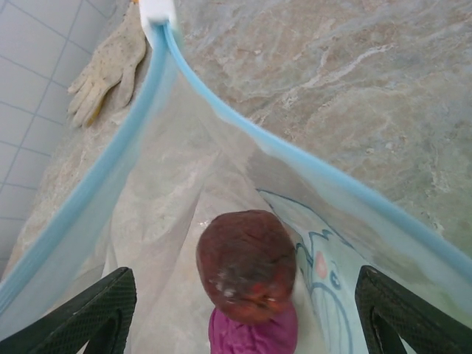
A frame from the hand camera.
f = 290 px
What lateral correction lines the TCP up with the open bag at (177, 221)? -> Left by 7.9cm
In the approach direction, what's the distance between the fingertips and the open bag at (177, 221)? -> Approximately 22.1cm
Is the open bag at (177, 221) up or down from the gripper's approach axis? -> Down
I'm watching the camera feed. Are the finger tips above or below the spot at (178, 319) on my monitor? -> Above
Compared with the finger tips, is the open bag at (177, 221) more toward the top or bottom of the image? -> Top
